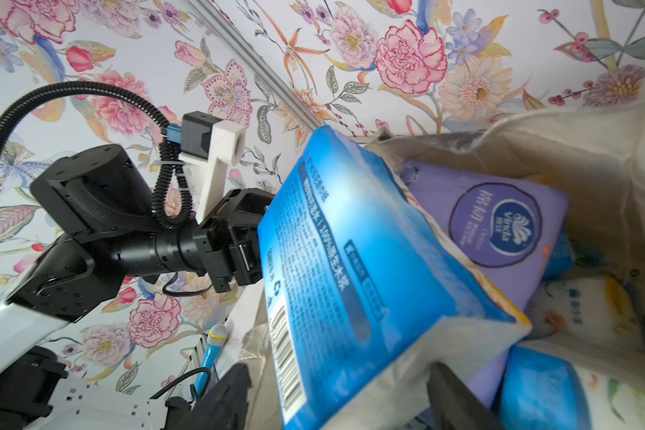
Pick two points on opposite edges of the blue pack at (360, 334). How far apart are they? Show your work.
Physical size ≈ 12.5 cm
Edges: (260, 224), (426, 406)
Size in pixels = √((426 - 260)² + (406 - 224)²) = 246 px
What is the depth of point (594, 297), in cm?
17.4
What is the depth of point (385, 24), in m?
0.447
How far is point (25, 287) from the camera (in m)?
0.237
